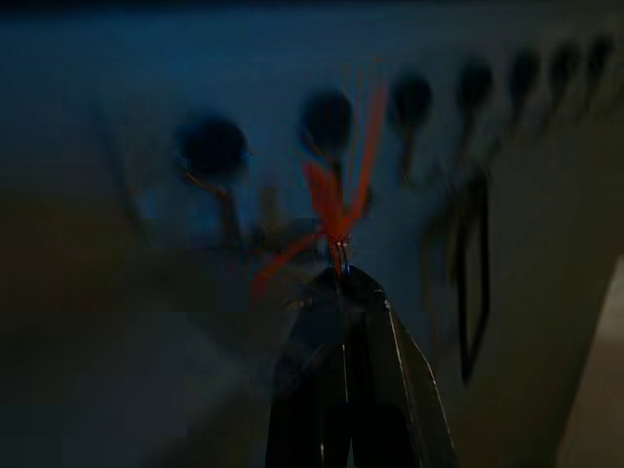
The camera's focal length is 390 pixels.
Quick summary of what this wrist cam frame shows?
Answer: A dim, blurry view of dark gripper jaws with a thin, red-orange, strand-like item at their tip, in front of a bluish panel with a row of dark round shapes.
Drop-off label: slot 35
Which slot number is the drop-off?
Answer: Slot 35
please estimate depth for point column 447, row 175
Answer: About 0.164 meters from the camera.
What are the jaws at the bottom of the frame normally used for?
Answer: Gripping and holding objects
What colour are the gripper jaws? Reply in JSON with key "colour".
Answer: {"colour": "black"}
